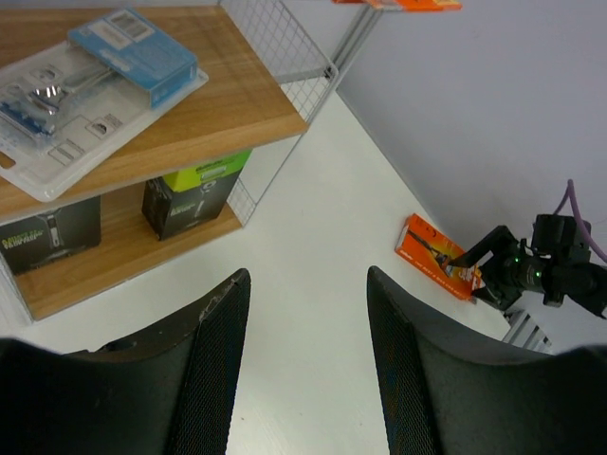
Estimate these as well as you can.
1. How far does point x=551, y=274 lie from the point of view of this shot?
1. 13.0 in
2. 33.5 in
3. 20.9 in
3.
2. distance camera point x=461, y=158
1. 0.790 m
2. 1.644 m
1.
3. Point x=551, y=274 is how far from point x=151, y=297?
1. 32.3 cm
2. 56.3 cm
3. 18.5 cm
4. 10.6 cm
2.
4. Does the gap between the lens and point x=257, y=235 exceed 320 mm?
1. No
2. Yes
2.
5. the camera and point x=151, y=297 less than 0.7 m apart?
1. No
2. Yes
2.
